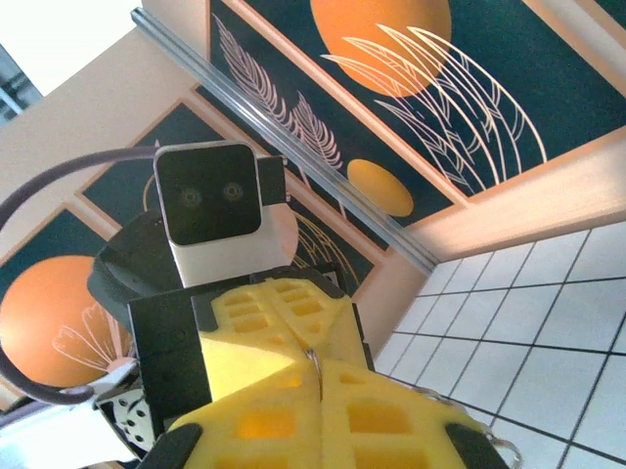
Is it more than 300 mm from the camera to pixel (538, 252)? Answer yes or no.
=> Yes
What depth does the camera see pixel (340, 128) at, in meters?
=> 0.789 m
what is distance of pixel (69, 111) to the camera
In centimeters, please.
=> 84.1 cm
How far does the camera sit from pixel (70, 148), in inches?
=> 32.6 in
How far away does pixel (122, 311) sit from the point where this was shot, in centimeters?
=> 24.3 cm
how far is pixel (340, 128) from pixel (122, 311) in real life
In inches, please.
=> 25.0 in
